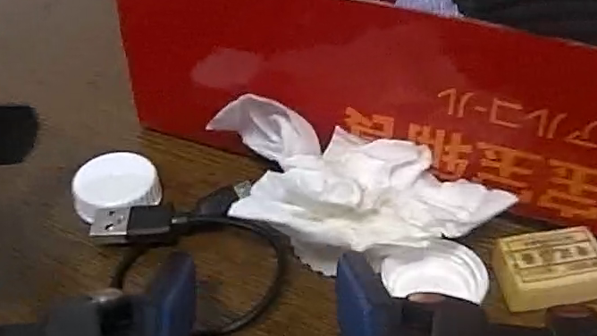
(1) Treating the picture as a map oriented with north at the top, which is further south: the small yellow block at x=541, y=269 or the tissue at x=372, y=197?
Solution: the small yellow block
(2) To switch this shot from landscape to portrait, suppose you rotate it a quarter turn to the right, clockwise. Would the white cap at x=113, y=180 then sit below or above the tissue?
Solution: above
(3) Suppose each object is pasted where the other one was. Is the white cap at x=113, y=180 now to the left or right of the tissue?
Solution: right
